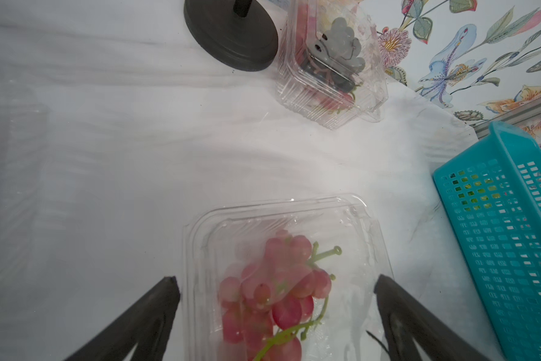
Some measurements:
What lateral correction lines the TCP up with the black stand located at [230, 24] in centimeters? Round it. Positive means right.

-5

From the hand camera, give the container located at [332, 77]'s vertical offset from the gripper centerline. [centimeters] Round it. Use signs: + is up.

7

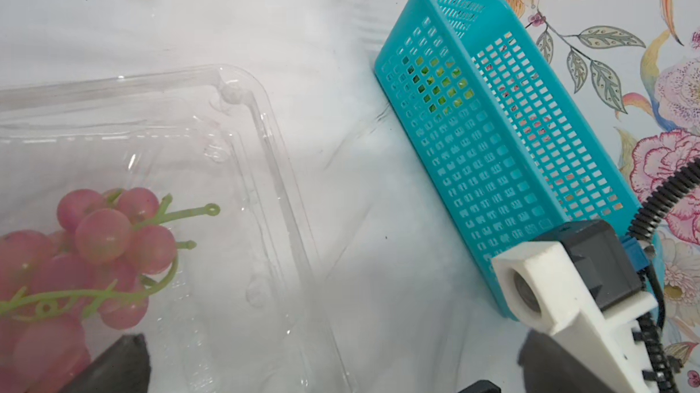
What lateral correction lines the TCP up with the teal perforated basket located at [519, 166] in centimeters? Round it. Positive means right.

15

